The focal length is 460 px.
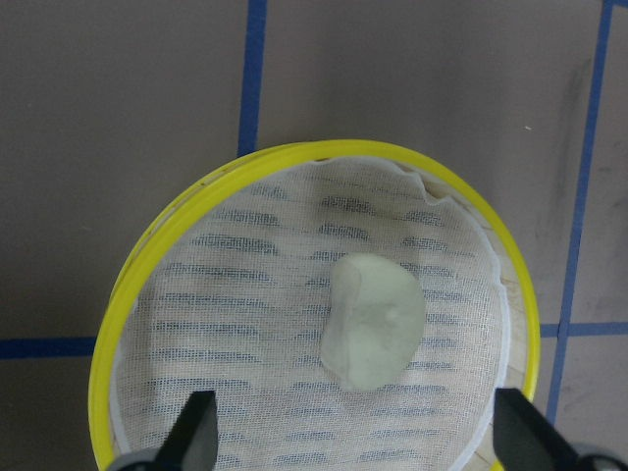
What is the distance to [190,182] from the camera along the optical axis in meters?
0.241

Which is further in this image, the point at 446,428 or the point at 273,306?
the point at 446,428

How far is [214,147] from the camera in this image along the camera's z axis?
0.242 metres

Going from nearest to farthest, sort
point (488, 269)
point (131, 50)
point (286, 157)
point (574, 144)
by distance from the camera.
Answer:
point (286, 157) < point (131, 50) < point (488, 269) < point (574, 144)

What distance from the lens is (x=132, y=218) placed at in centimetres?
23.5

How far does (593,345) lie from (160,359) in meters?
0.323

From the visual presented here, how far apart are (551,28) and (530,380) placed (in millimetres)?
222

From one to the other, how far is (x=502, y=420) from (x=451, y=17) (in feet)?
0.763

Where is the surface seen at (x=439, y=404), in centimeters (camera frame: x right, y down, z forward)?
(6.9, 10.0, 26.9)

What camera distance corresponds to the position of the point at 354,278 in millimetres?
236

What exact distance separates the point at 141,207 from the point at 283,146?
7.9 cm

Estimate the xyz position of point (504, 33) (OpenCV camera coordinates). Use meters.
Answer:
(0.115, -0.126, 0.287)

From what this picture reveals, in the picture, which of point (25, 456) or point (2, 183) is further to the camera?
point (25, 456)

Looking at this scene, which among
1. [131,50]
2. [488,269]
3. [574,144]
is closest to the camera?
[131,50]

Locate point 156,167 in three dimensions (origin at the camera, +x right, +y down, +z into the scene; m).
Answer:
(-0.085, -0.034, 0.234)

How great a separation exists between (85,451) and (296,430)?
0.376 ft

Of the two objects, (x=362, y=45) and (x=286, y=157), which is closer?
(x=286, y=157)

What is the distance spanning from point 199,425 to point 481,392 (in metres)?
0.197

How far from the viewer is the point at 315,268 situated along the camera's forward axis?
9.55 inches

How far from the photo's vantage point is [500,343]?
0.859ft

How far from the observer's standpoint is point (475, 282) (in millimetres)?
259

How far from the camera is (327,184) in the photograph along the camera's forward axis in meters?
0.237

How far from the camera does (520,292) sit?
24.3 centimetres
